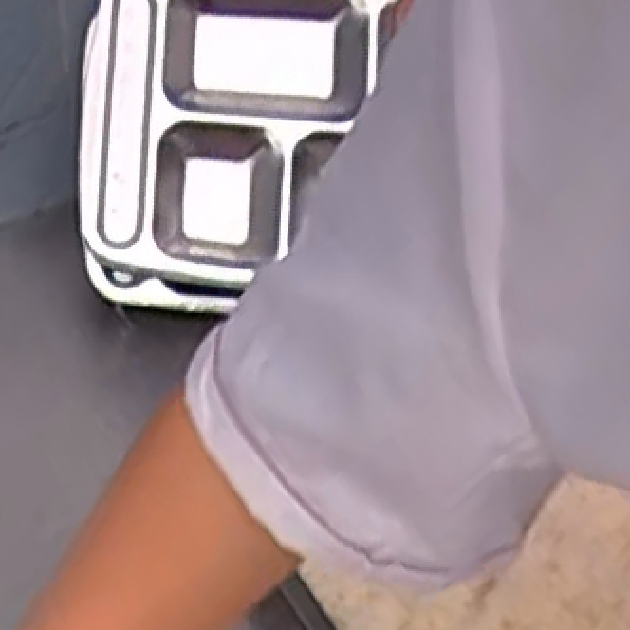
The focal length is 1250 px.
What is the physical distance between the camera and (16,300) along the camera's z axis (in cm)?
101.4

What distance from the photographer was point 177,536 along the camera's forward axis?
0.471m

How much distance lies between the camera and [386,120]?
36.9 cm

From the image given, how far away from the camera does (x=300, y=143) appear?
99.0cm

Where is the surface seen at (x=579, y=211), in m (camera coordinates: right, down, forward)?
(0.060, -0.024, 0.293)

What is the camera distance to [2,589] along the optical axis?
812 millimetres

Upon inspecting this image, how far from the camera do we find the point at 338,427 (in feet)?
1.278

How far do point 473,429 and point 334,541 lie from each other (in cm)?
10.3

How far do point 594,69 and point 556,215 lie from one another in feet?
0.122

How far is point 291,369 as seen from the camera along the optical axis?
41.2 centimetres

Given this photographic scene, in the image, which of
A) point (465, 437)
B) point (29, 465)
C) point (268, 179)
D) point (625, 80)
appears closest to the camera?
point (625, 80)

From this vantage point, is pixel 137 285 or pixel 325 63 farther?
pixel 325 63

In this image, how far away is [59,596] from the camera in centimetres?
46.4

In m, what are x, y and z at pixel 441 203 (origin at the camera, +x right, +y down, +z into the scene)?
(0.033, -0.030, 0.336)

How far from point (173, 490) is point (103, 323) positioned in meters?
0.543

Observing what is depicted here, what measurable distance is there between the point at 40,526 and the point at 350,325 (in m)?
0.527

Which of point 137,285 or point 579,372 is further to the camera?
point 137,285

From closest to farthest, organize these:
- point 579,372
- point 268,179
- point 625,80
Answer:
point 625,80
point 579,372
point 268,179

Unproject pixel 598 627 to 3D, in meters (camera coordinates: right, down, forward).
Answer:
(0.159, 0.177, 0.738)

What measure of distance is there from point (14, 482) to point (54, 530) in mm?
49

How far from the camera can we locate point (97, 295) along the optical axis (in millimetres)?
973

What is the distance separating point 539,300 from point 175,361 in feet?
2.212

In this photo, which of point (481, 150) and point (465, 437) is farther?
point (465, 437)
